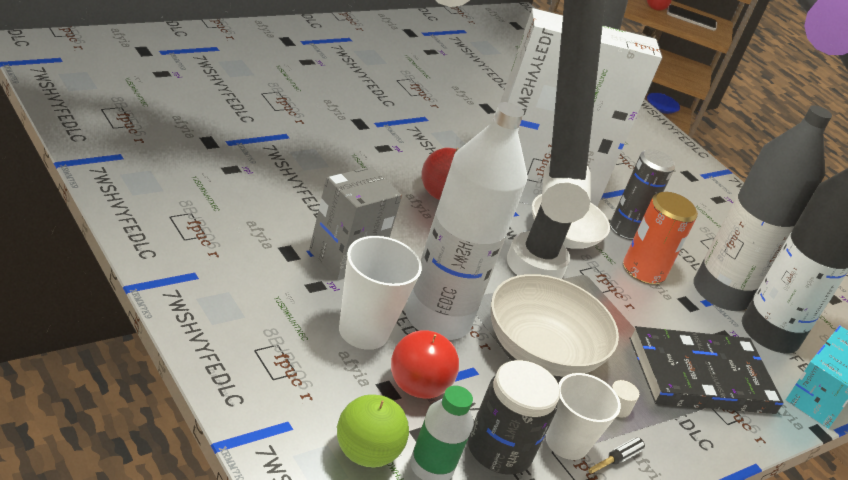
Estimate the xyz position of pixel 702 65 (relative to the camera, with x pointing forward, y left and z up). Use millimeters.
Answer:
(3191, -832, 521)

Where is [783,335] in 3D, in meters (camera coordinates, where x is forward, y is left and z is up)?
(1.458, -0.491, -0.130)

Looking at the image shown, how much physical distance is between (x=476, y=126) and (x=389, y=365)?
1.994 feet

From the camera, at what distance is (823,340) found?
152.6 centimetres

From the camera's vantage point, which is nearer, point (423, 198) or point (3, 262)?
point (423, 198)

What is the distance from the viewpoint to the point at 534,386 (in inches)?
44.68

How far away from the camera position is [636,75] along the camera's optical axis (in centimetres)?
147.6

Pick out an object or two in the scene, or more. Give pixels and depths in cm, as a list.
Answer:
- screwdriver (621,454): 122.3 cm

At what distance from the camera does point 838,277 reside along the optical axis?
4.593ft

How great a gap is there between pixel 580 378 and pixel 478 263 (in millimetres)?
177

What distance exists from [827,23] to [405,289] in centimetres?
67.7

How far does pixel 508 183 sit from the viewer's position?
1.19 meters

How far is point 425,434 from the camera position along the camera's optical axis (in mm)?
1113

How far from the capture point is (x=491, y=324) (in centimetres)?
136.9

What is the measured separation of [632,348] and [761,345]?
0.684 feet

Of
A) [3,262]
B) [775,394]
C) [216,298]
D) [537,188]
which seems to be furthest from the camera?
[3,262]

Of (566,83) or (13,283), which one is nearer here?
(566,83)

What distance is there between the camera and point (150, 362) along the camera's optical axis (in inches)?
84.63
